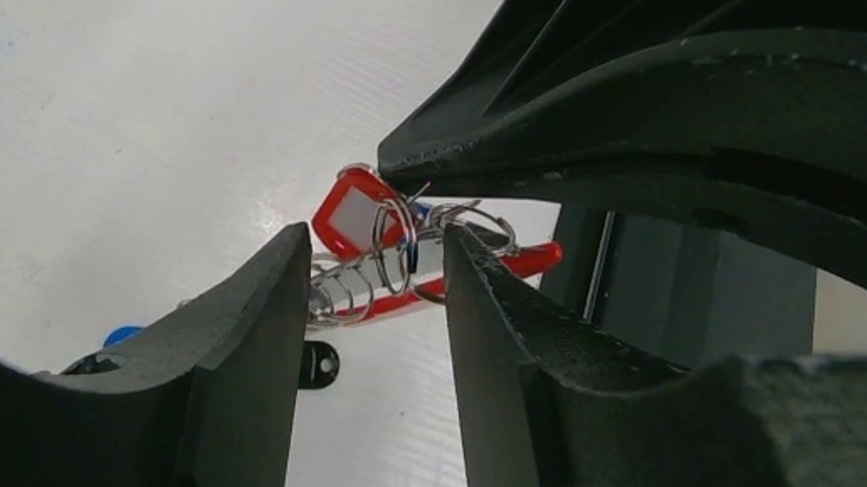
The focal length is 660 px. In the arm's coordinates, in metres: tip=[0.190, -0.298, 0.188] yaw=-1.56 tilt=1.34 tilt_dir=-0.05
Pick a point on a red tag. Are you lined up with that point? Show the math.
Red tag: at (341, 224)
Going straight down, the gripper lands at: (357, 260)
Error right in the picture ≈ -0.004 m
Error up in the picture ≈ 0.010 m
Picture right, in the arm's axes = (cos(yaw), sin(yaw)) = (cos(-1.56), sin(-1.56)) = (0.011, -1.000)
Picture up, in the arm's axes = (-sin(yaw), cos(yaw)) = (1.000, 0.011)
Move = error right · picture right + error up · picture up = -0.004 · (0.011, -1.000) + 0.010 · (1.000, 0.011) = (0.010, 0.004) m
Target = tip + move = (0.190, -0.298) + (0.010, 0.004) = (0.200, -0.294) m
Distance to move = √(0.010² + 0.004²) = 0.011 m
Lined up (within 0.02 m)? 0.011 < 0.02, so yes
